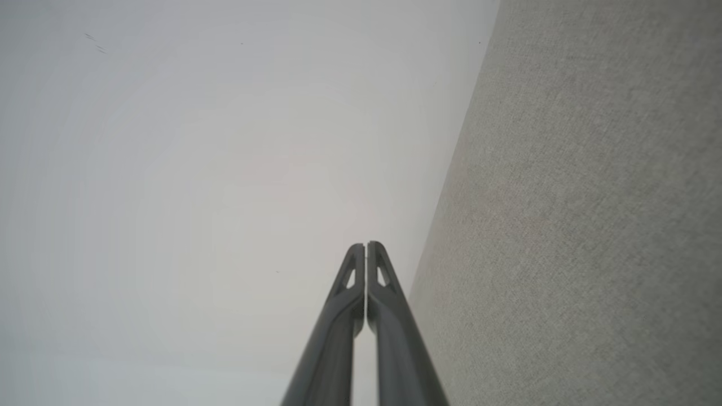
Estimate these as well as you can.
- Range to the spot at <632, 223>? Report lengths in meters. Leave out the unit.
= 0.14
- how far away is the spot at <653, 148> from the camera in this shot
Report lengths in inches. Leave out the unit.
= 5
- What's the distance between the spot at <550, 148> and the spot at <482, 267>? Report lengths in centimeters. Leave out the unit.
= 13
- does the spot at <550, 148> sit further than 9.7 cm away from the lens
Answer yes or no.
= Yes
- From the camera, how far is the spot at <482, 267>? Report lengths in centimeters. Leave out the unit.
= 27
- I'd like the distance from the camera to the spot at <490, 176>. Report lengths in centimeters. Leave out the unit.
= 27
